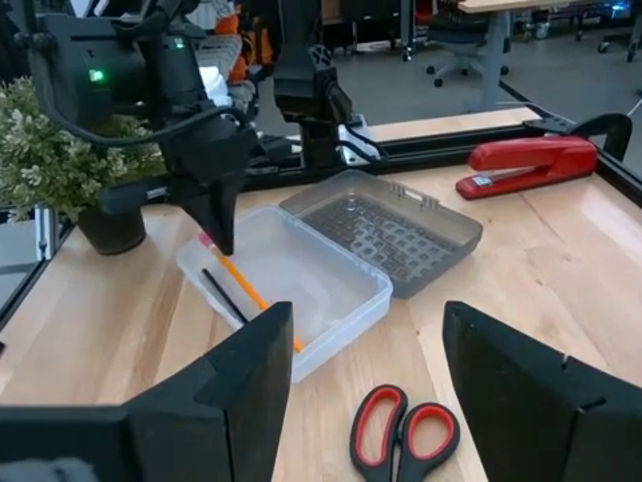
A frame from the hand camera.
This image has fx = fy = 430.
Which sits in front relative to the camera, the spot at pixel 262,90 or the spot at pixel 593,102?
The spot at pixel 593,102.

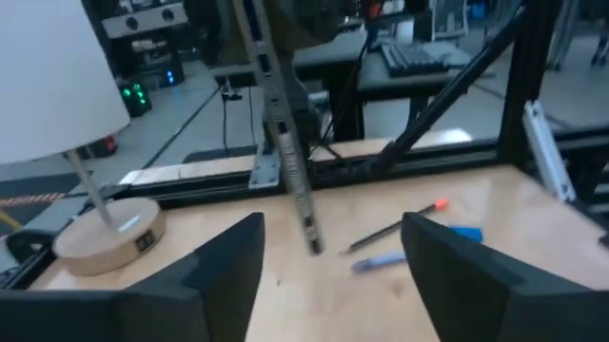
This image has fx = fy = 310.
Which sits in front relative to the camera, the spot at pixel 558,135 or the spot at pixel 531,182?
The spot at pixel 531,182.

